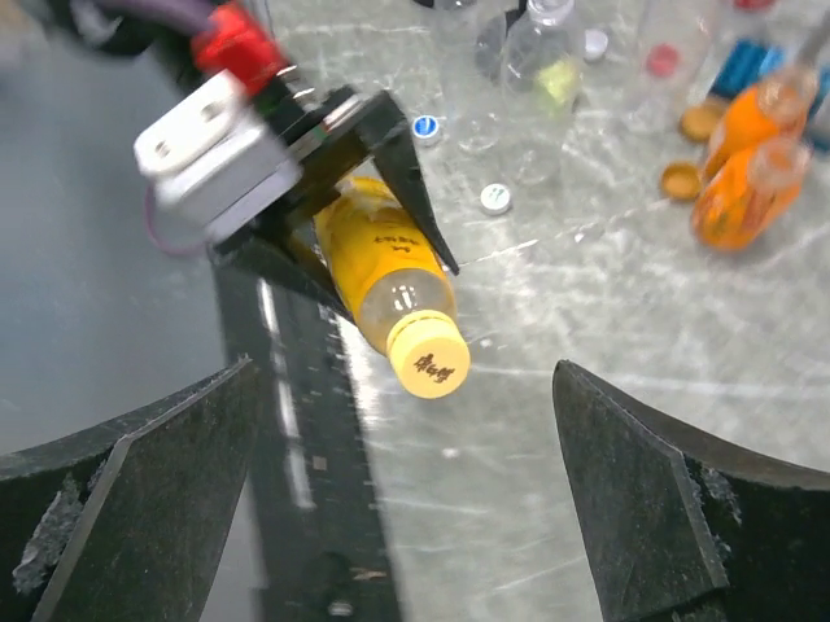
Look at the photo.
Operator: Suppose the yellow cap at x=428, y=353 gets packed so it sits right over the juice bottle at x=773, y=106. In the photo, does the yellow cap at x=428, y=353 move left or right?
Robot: right
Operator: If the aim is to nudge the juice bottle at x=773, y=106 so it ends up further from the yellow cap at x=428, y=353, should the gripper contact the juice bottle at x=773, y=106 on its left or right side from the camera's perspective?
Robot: left
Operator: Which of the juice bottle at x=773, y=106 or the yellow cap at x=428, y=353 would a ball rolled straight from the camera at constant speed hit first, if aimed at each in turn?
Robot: the yellow cap
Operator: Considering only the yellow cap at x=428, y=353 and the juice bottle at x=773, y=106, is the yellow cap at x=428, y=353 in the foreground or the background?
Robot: the foreground
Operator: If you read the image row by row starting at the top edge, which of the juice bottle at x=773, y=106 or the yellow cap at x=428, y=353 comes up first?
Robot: the juice bottle
